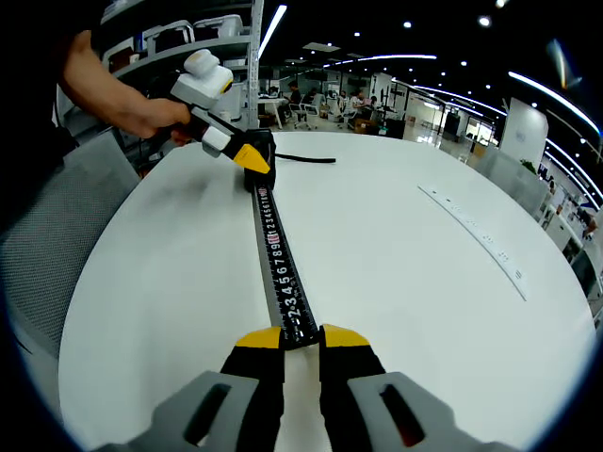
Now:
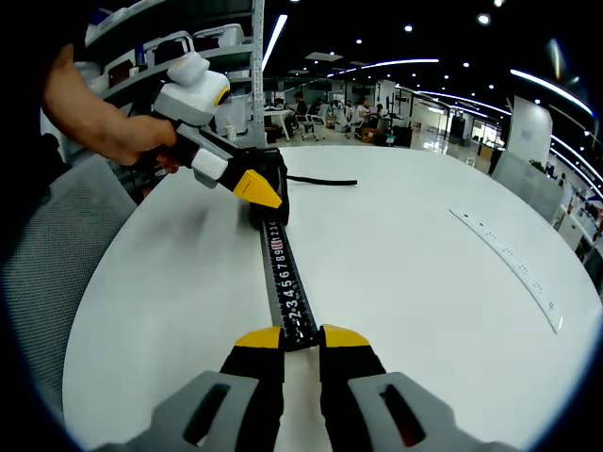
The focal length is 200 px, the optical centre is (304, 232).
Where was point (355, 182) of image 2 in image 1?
[334, 160]
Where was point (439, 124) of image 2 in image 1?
[433, 120]
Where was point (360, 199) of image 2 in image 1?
[339, 173]
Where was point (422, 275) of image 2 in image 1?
[386, 230]
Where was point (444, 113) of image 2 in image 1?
[439, 109]
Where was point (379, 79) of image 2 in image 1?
[375, 72]
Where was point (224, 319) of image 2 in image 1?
[222, 252]
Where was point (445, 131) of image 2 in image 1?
[439, 126]
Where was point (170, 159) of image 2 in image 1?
[181, 134]
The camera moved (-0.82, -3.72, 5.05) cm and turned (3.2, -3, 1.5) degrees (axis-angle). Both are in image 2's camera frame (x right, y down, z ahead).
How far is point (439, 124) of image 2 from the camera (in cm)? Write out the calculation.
Same point in image 1: (433, 120)
Lens distortion: too large to triangulate
Estimated depth ≈ 430.8 cm
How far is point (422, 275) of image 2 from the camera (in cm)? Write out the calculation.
Same point in image 1: (386, 230)
Lens distortion: too large to triangulate
Estimated depth ≈ 17.6 cm
